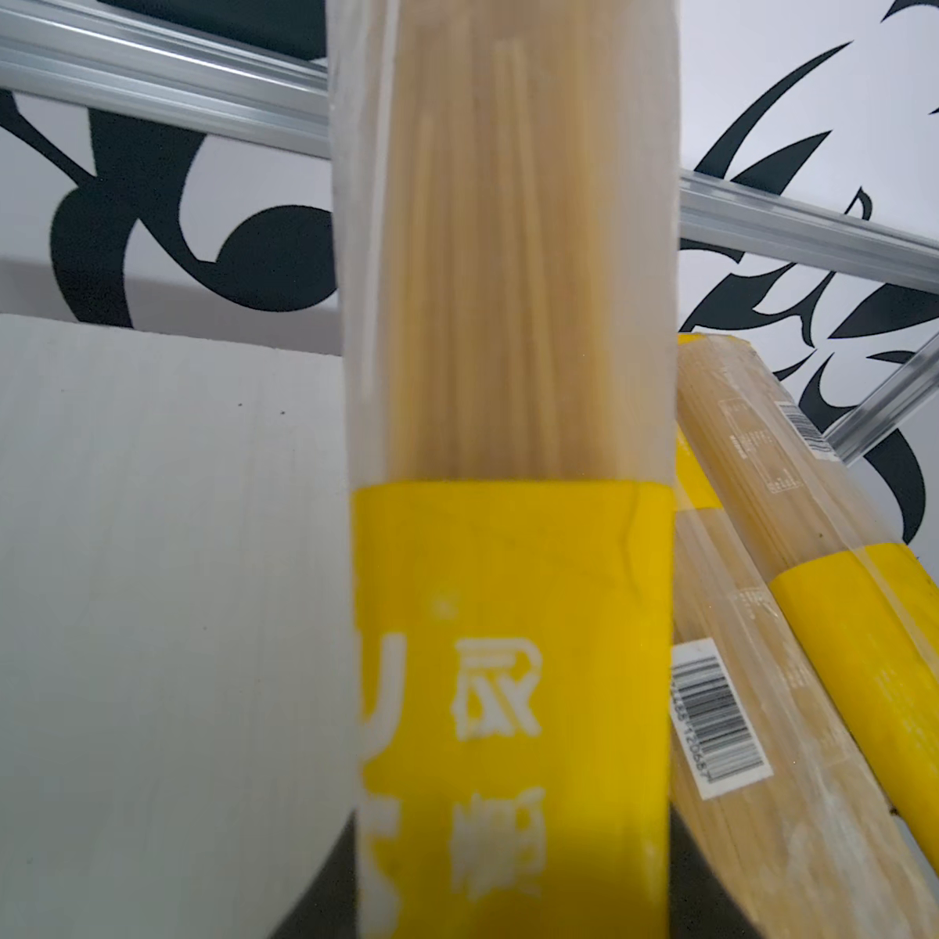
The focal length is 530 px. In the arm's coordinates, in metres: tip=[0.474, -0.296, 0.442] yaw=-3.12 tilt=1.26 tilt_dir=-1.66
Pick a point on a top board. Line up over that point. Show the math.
Top board: pixel (22, 568)
Going straight down, the gripper lands at: (418, 840)
Gap right in the picture ≈ -0.122 m
Gap up in the picture ≈ 0.055 m
Picture right, in the arm's axes = (cos(yaw), sin(yaw)) = (cos(-3.12), sin(-3.12)) = (-1.000, -0.022)
Picture up, in the arm's axes = (-sin(yaw), cos(yaw)) = (0.022, -1.000)
Move = gap right × picture right + gap up × picture up = -0.122 × (-1.000, -0.022) + 0.055 × (0.022, -1.000) = (0.123, -0.052) m
Goal = tip + move = (0.474, -0.296) + (0.123, -0.052) = (0.597, -0.348) m
Length of the move = √(0.123² + (-0.052)²) = 0.134 m
Already lined up (within 0.02 m)? 0.134 ≥ 0.02, so no
